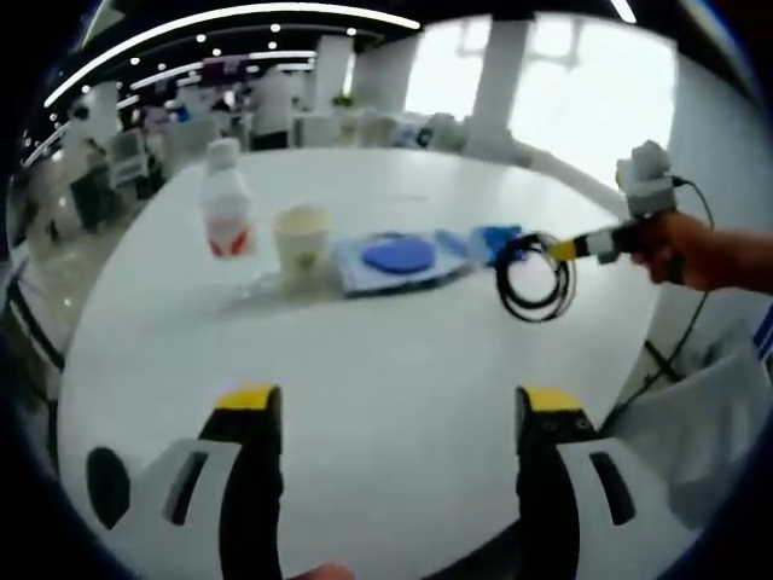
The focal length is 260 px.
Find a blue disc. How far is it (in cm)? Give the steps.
Position in the image: (406, 254)
Edges: (362, 254), (434, 254)
Size in pixels = 434 - 362 = 72 px
True size ~ 10.3 cm
Depth = focal length * true size / size in pixels = 260 * 10.3 / 72 = 37.2 cm
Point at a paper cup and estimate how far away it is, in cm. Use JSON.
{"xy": [302, 228], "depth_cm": 25.3}
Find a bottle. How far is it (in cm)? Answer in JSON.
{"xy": [226, 199], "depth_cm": 19.0}
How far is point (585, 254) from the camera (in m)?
0.226
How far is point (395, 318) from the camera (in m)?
0.280
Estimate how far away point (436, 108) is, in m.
3.223
